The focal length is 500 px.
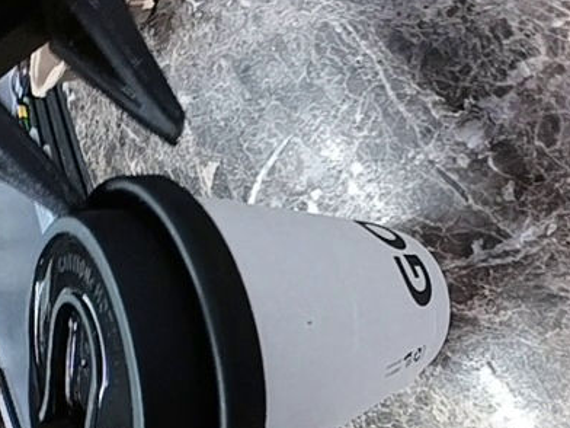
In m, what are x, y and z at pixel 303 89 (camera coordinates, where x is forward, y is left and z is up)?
(0.222, -0.008, 0.056)

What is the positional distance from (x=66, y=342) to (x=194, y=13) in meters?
0.232

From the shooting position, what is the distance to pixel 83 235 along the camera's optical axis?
9.5 cm

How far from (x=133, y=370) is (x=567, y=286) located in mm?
131

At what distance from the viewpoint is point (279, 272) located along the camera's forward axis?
10.3 centimetres

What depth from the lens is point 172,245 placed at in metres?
0.093

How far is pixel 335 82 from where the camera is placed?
20.8 cm

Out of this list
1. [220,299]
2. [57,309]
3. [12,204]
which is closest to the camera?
[220,299]

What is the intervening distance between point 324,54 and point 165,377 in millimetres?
168

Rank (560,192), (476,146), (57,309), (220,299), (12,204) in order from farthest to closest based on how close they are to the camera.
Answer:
(12,204)
(476,146)
(560,192)
(57,309)
(220,299)

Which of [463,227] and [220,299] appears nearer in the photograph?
[220,299]

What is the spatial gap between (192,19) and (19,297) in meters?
0.448

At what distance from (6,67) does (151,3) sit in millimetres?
182

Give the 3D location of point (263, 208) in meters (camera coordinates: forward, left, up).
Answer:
(0.123, 0.005, 0.001)

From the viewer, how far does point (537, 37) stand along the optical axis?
14.6cm

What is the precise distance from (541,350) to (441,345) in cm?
3.6

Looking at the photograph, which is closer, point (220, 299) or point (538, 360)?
point (220, 299)

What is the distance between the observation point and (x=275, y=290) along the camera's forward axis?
0.325ft

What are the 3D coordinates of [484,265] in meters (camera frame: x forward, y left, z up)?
(0.162, -0.069, -0.017)

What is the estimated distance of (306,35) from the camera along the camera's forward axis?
21.9 cm

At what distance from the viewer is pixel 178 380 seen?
0.083m

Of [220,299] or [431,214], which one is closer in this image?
[220,299]

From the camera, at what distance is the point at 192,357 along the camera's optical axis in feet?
0.280
